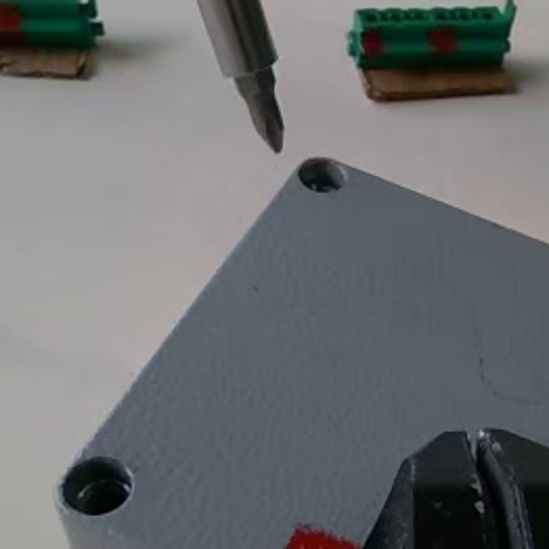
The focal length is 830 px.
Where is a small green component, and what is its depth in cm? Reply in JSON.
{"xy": [388, 38], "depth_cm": 23.4}
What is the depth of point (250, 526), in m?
0.101
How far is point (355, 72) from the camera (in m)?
0.246
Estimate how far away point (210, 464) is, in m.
0.106
